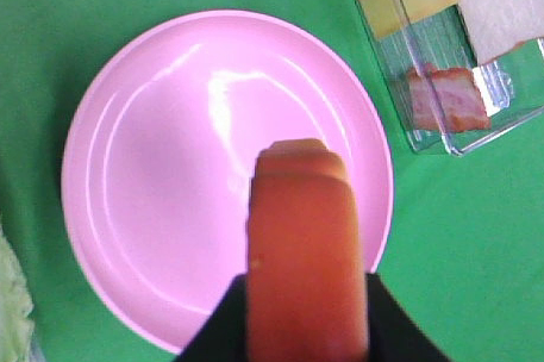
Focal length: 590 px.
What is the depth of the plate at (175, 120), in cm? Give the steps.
True size ≈ 20.6 cm
Opposite edges: (68, 231), (370, 103)
Apparent size = √((370 − 68)² + (231 − 103)²) = 328 px
Distance from the camera = focal length × true size ÷ apparent size = 590 × 20.6 ÷ 328 = 37.1 cm
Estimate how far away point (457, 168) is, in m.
0.474
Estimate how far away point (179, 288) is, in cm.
33.8
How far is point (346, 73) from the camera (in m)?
0.390
